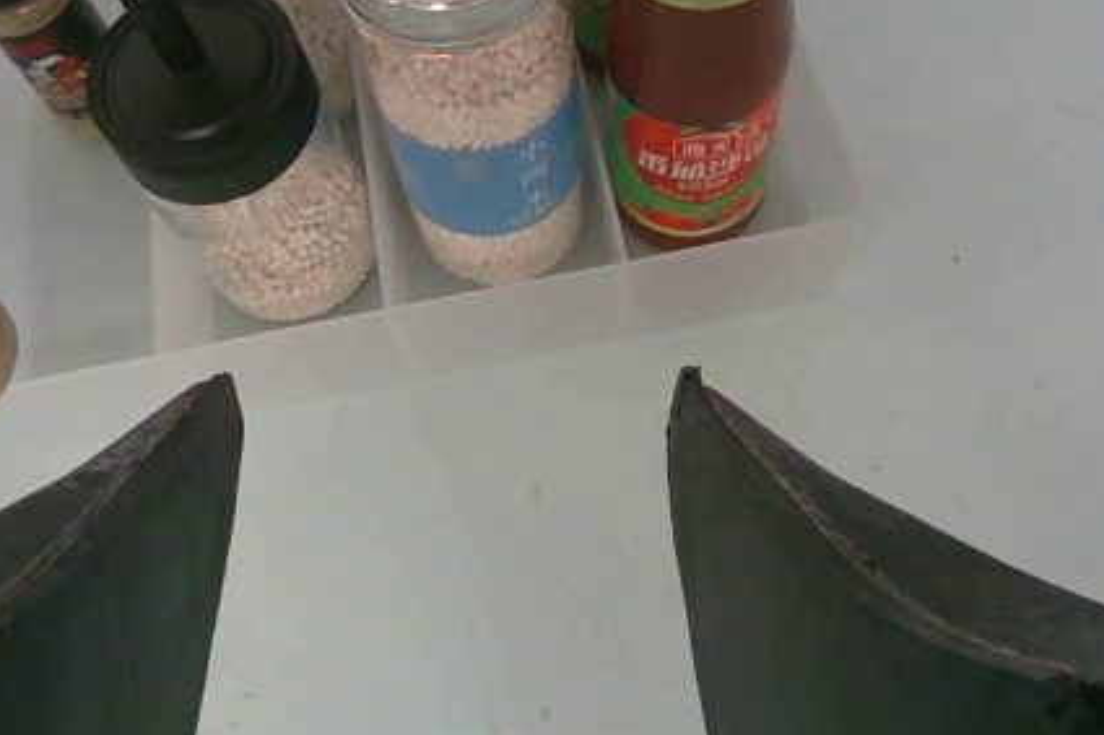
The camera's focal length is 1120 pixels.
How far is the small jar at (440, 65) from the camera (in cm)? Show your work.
True size ≈ 5.5 cm
Opposite edges: (366, 80), (573, 39)
Apparent size = √((573 - 366)² + (80 - 39)²) = 211 px
Distance = focal length × true size / apparent size = 1120 × 5.5 / 211 = 29.2 cm
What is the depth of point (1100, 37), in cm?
40.5
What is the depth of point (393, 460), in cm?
37.3
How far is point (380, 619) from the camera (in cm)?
35.2
